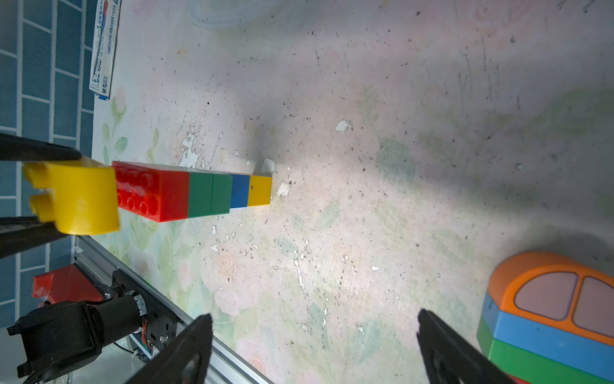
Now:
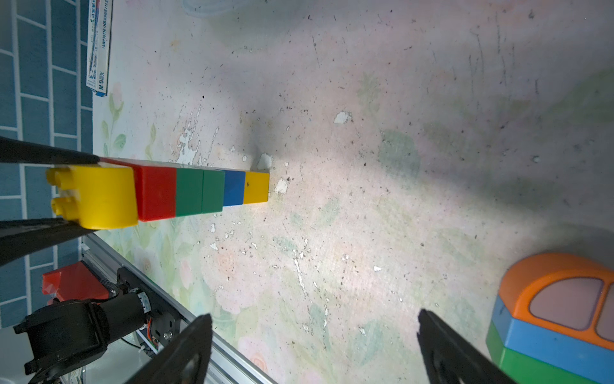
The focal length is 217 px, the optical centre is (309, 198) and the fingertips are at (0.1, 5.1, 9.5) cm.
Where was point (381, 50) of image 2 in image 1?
[379, 65]
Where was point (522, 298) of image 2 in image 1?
[508, 292]
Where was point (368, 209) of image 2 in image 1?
[367, 211]
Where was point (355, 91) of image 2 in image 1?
[355, 101]
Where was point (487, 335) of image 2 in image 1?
[478, 330]
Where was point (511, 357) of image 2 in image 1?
[499, 348]
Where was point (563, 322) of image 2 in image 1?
[544, 313]
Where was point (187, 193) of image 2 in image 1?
[198, 196]
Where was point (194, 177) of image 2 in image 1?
[204, 180]
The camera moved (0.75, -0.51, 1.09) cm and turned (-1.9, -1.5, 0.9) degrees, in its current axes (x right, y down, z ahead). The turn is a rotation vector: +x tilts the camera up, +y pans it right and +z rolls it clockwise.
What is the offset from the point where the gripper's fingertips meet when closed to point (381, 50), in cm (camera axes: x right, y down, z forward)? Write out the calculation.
Match in image 1: (379, 65)
Lens distortion: small
Without the rotation = (379, 65) rotated by (1.9, 1.5, -0.9) degrees = (385, 52)
Shift in x = 385 - 381 = 4 px, too small to triangulate
Estimated depth ≈ 18.7 cm
Right of the camera ≈ 6.2 cm
Down from the camera ≈ -11.9 cm
From the fingertips = (right, down, depth) - fingertips = (6.2, -11.9, 18.7) - (0.1, 5.1, 9.5) = (6.1, -17.0, 9.2) cm
Between the fingers? no
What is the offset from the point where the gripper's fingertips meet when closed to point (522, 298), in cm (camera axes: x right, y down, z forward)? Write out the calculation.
Match in image 1: (508, 292)
Lens distortion: small
Without the rotation = (508, 292) rotated by (1.9, 1.5, -0.9) degrees = (517, 283)
Shift in y = 283 - 298 = -15 px
Pixels from centre = 283 - 198 = 85 px
Depth = (focal length × move down - pixels from centre × move ahead) / shift = (217 × (-0.51) - 85 × 1.09) / (-15) = (-110.67 - 92.65) / (-15) = -203.32 / (-15) = 13.6 cm
Right of the camera ≈ 13.4 cm
Down from the camera ≈ 5.9 cm
From the fingertips = (right, down, depth) - fingertips = (13.4, 5.9, 13.6) - (0.1, 5.1, 9.5) = (13.3, 0.8, 4.1) cm
Between the fingers? no
